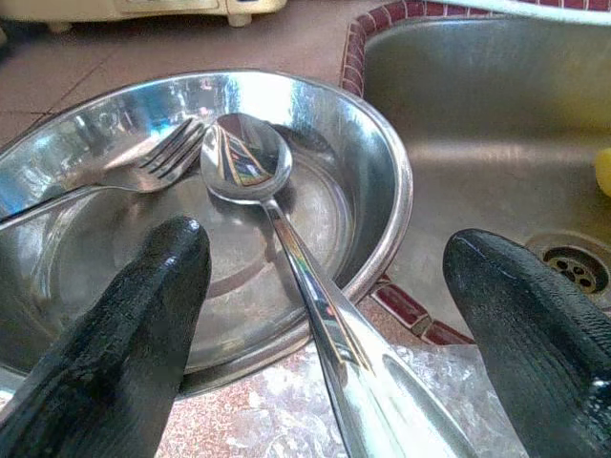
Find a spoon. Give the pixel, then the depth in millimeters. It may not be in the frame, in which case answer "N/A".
(x=285, y=249), 115 mm
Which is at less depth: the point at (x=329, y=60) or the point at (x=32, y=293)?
The point at (x=32, y=293) is closer to the camera.
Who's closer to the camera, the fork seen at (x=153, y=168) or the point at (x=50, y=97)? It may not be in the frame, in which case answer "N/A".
The fork seen at (x=153, y=168) is nearer.
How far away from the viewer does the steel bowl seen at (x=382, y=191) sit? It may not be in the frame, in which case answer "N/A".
Maybe 144 mm.
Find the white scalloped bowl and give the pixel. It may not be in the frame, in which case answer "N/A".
N/A
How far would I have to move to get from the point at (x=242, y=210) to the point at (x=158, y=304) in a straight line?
Around 95 mm, point to point.
